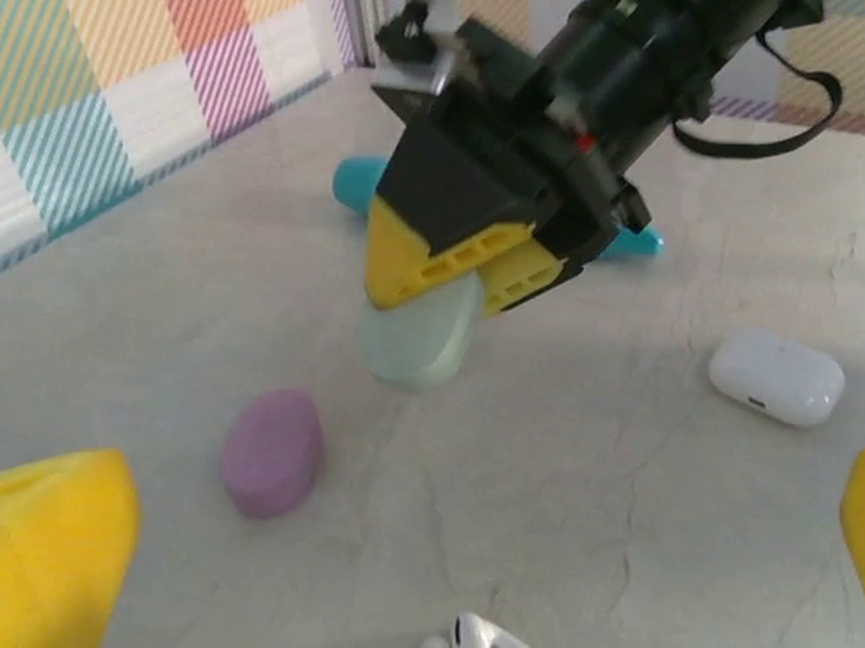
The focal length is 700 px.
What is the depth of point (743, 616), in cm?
26.2
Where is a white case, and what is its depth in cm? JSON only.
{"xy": [778, 376], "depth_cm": 33.6}
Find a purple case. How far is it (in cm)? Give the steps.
Pixel: (271, 451)
Edges: (272, 390), (272, 517)
Apparent span = 517 - 390 = 127 px
Physical span ≈ 5.8 cm
Depth = focal length · physical span / apparent span = 700 · 5.8 / 127 = 32.0 cm
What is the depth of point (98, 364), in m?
0.407
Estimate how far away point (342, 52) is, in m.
0.834
